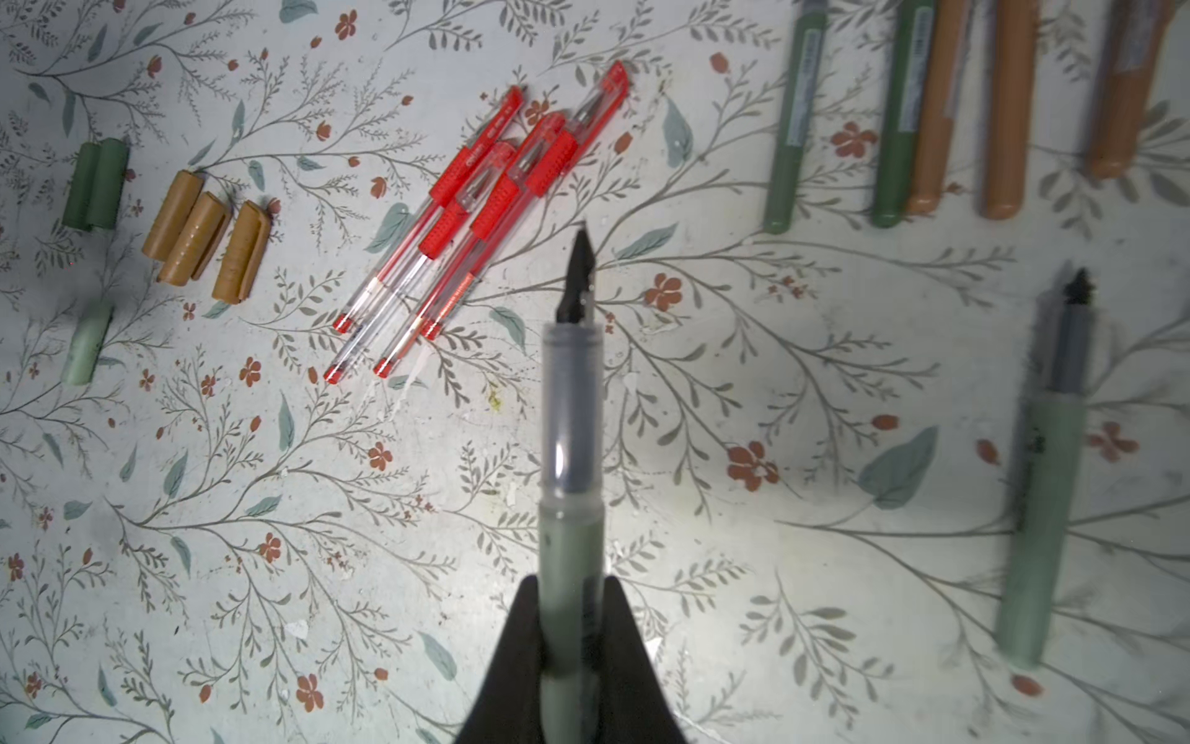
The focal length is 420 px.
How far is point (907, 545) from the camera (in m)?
0.149
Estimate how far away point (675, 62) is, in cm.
18.8
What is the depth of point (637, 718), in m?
0.059
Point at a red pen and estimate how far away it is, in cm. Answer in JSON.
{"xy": [386, 277], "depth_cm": 22.3}
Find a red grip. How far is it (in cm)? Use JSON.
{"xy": [506, 192], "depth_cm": 19.7}
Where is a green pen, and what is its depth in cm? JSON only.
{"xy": [807, 55], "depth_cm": 16.1}
